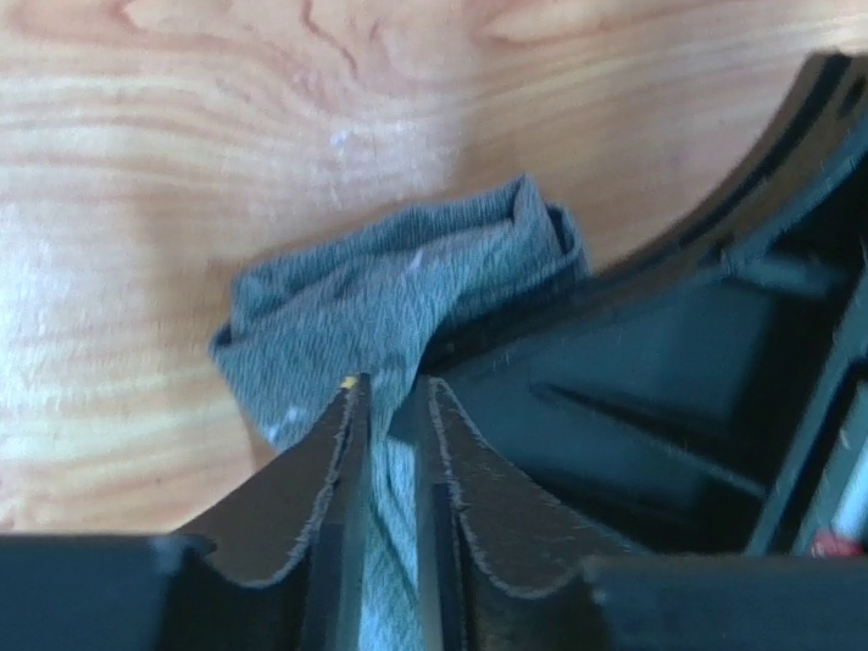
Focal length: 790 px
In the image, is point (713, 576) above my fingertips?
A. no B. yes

A. no

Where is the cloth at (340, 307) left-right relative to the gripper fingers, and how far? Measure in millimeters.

12 millimeters left

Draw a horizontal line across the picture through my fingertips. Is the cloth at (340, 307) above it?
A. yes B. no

A. yes

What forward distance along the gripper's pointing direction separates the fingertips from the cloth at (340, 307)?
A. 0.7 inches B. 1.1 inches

B. 1.1 inches

